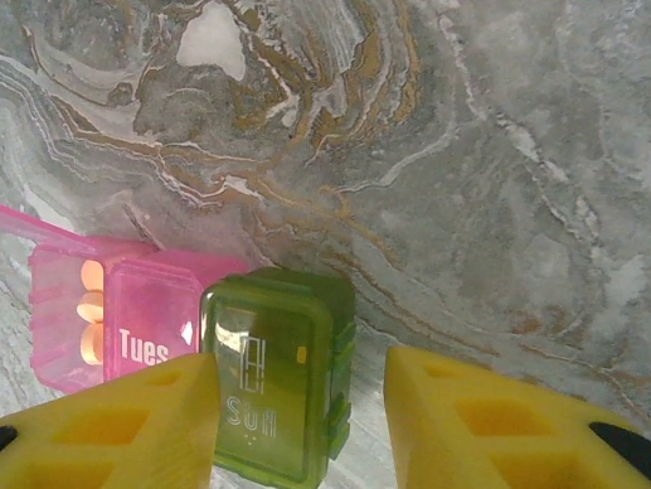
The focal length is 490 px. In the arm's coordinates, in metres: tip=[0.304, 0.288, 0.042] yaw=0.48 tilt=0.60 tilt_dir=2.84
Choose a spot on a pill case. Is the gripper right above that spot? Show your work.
Pill case: pixel (194, 319)
Going straight down, the gripper lands at: (303, 371)
Offset right in the picture ≈ -0.027 m
Offset up in the picture ≈ 0.006 m
Picture right, in the arm's axes = (cos(yaw), sin(yaw)) = (cos(0.48), sin(0.48)) = (0.887, 0.462)
Picture up, in the arm's axes = (-sin(yaw), cos(yaw)) = (-0.462, 0.887)
Move = offset right × picture right + offset up × picture up = -0.027 × (0.887, 0.462) + 0.006 × (-0.462, 0.887) = (-0.027, -0.007) m
Goal = tip + move = (0.304, 0.288) + (-0.027, -0.007) = (0.277, 0.281) m
Length of the move = √((-0.027)² + (-0.007)²) = 0.028 m
Lined up (within 0.02 m)? 0.028 ≥ 0.02, so no
